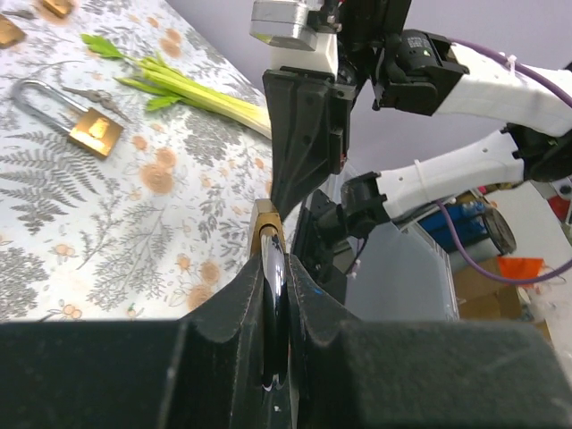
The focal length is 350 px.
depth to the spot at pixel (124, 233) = 39.6 cm
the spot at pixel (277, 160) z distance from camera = 31.0 cm
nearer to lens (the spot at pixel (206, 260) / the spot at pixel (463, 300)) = The spot at pixel (206, 260)
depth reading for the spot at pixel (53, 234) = 34.4 cm
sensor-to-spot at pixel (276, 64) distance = 29.4 cm
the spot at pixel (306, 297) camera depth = 9.4 cm
